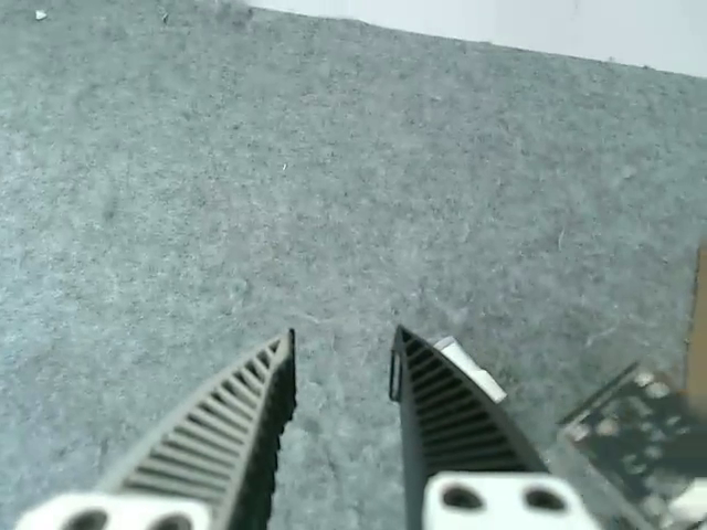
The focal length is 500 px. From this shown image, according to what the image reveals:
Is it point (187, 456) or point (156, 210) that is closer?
point (187, 456)

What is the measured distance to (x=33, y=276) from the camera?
0.28 m

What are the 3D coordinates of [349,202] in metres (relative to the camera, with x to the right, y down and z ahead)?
(-0.002, -0.040, 0.303)

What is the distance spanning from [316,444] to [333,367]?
39 mm

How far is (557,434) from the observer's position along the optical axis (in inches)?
9.88

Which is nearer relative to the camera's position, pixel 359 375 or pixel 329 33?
pixel 359 375

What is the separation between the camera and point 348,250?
290 millimetres

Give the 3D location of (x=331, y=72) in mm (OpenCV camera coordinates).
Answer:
(-14, -136, 347)

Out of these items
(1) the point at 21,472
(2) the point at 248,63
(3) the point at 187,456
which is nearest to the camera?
(3) the point at 187,456

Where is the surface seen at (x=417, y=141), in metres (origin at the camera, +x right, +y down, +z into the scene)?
(0.041, -0.082, 0.321)

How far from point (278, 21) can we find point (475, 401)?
351 millimetres

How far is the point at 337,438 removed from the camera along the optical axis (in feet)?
0.81

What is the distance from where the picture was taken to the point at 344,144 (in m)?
0.32

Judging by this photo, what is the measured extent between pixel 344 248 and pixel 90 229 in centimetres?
14.9

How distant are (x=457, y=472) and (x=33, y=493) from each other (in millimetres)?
241

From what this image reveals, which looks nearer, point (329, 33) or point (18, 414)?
point (18, 414)

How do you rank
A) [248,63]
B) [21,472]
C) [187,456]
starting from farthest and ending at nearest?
1. [248,63]
2. [21,472]
3. [187,456]

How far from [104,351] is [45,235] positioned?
0.274 ft

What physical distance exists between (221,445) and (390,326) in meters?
0.19

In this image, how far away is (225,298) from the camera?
276 millimetres

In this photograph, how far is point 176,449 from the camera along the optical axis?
88mm

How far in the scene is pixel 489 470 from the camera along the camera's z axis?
0.08 metres

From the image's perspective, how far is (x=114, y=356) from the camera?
0.26 metres
